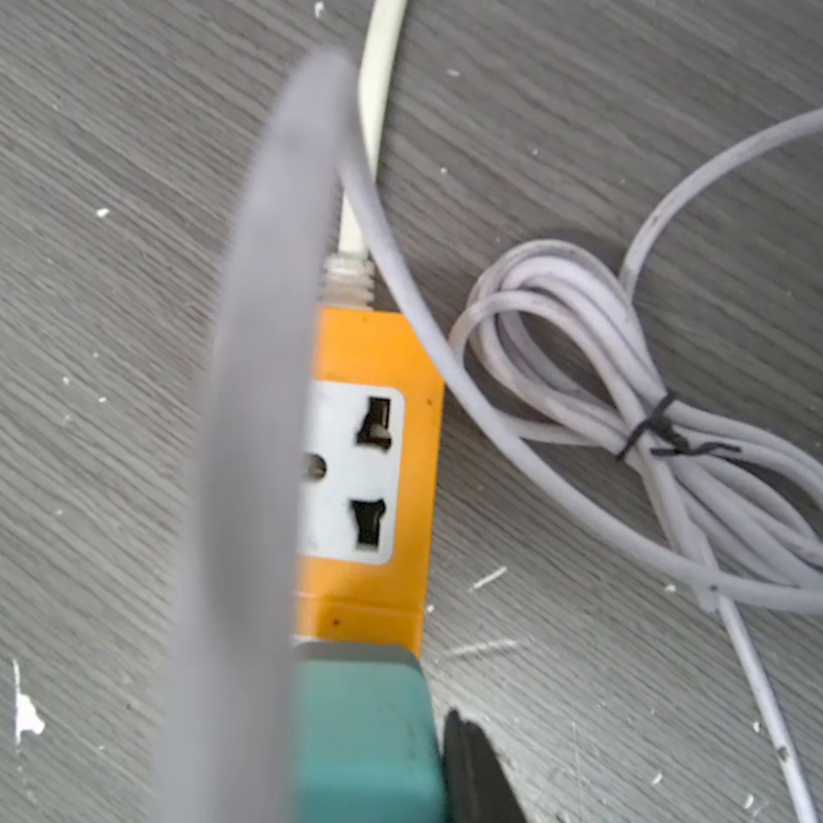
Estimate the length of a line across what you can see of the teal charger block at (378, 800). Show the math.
Actual size ≈ 1.6 cm
Edge pixels: (296, 800), (446, 800)
Size in pixels = 446 - 296 = 150 px
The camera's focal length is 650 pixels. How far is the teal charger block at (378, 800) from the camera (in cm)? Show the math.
Depth = focal length * actual size / size in pixels = 650 * 1.6 / 150 = 6.9 cm
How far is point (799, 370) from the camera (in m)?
0.149
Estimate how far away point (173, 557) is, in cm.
16.7
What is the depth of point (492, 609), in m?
0.158
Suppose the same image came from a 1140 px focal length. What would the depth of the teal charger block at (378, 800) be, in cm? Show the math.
Depth = focal length * actual size / size in pixels = 1140 * 1.6 / 150 = 12.2 cm
